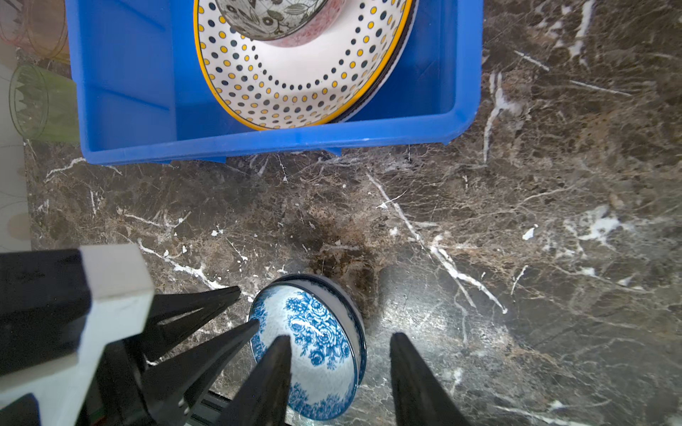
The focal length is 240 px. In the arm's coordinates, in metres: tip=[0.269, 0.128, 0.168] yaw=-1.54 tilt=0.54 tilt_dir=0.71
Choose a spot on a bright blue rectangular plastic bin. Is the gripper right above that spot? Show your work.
Bright blue rectangular plastic bin: pixel (152, 114)
Spot straight below the gripper: (394, 255)
Offset right in the image ≈ -0.293 m
Offset up in the image ≈ 0.152 m
Image right, in the arm's axes = (cos(yaw), sin(yaw)) = (cos(-1.54), sin(-1.54)) = (0.031, -1.000)
Image up, in the arm's axes = (-sin(yaw), cos(yaw)) = (1.000, 0.031)
Move = offset right * image right + offset up * image up = -0.293 * (0.031, -1.000) + 0.152 * (1.000, 0.031) = (0.143, 0.298) m
New position = tip + move = (0.269, 0.128) + (0.143, 0.298) = (0.412, 0.426) m
Length of the move = sqrt(0.143^2 + 0.298^2) = 0.331 m
Lined up (within 0.02 m)? 0.331 >= 0.02, so no
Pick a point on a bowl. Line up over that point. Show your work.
Bowl: pixel (323, 326)
Spot straight below the gripper: (394, 255)
Offset right in the image ≈ -0.058 m
Offset up in the image ≈ -0.056 m
Image right, in the arm's axes = (cos(yaw), sin(yaw)) = (cos(-1.54), sin(-1.54)) = (0.031, -1.000)
Image up, in the arm's axes = (-sin(yaw), cos(yaw)) = (1.000, 0.031)
Move = offset right * image right + offset up * image up = -0.058 * (0.031, -1.000) + (-0.056) * (1.000, 0.031) = (-0.058, 0.056) m
New position = tip + move = (0.269, 0.128) + (-0.058, 0.056) = (0.211, 0.184) m
Length of the move = sqrt((-0.058)^2 + 0.056^2) = 0.081 m
Lined up before the move (within 0.02 m)? 0.081 >= 0.02, so no
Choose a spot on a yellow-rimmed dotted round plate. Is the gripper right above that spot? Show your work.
Yellow-rimmed dotted round plate: pixel (278, 87)
Spot straight below the gripper: (394, 255)
Offset right in the image ≈ -0.109 m
Offset up in the image ≈ 0.155 m
Image right, in the arm's axes = (cos(yaw), sin(yaw)) = (cos(-1.54), sin(-1.54)) = (0.031, -1.000)
Image up, in the arm's axes = (-sin(yaw), cos(yaw)) = (1.000, 0.031)
Move = offset right * image right + offset up * image up = -0.109 * (0.031, -1.000) + 0.155 * (1.000, 0.031) = (0.152, 0.114) m
New position = tip + move = (0.269, 0.128) + (0.152, 0.114) = (0.421, 0.242) m
Length of the move = sqrt(0.152^2 + 0.114^2) = 0.190 m
Lined up (within 0.02 m)? 0.190 >= 0.02, so no
